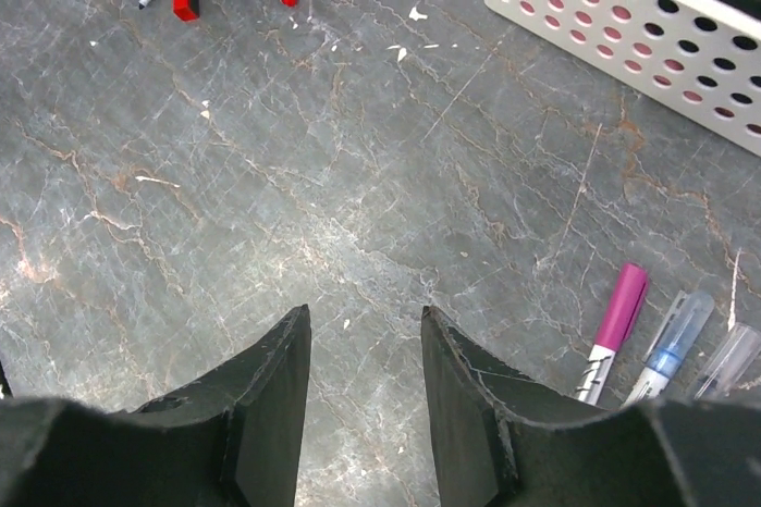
Projected onto the approach axis, the distance from the fingertips to the magenta-capped pen near <617, 321> comes to 3.7 cm.
Only counting the approach direction, the blue-capped pen near <671, 348> is forward of the fingertip plane by 2.4 cm.
For the fingers to line up with the blue-capped pen near <671, 348>, the hand should shift 14.0 cm right.
